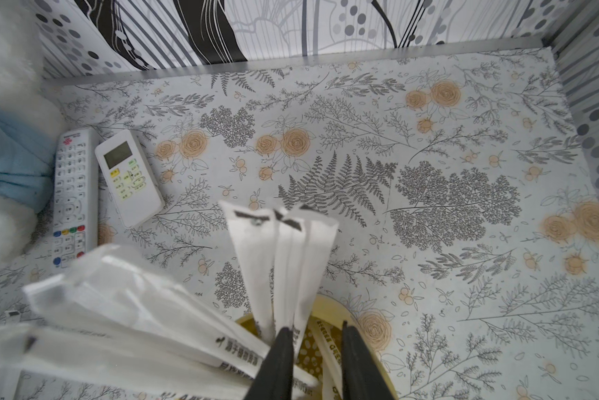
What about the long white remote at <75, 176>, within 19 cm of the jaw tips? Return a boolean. false
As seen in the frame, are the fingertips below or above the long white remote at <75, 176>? below
